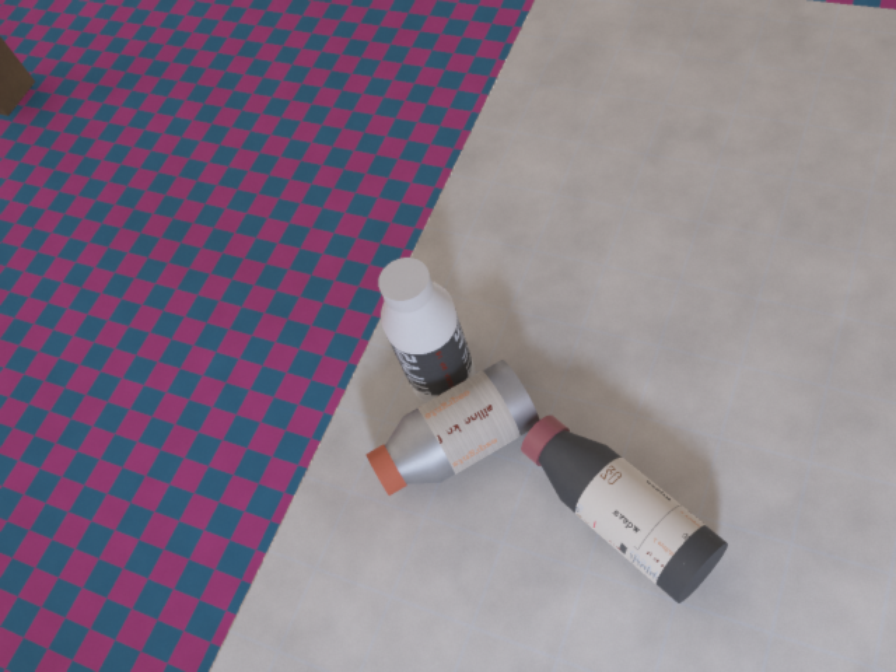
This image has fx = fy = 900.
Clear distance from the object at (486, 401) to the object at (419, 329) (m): 0.006
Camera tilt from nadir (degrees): 32
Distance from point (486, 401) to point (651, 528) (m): 0.123
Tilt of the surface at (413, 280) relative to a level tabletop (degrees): 0
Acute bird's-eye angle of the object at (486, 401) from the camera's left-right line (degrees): 28
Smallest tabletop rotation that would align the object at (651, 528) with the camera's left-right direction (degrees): 46
